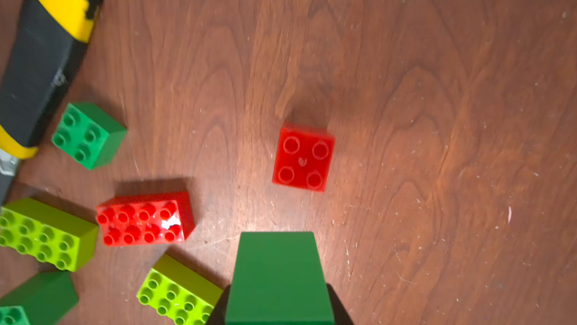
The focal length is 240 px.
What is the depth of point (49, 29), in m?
0.15
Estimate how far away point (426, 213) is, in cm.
18.3
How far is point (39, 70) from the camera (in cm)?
15.7
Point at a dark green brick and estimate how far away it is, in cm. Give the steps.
Location: (277, 285)
Edge pixels: (227, 305), (331, 305)
Size in the image = 331 − 227 = 104 px
Real size ≈ 3.1 cm
Depth = focal length × real size ÷ size in the image = 240 × 3.1 ÷ 104 = 7.2 cm
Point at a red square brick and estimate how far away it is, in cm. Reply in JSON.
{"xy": [303, 157], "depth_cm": 13.9}
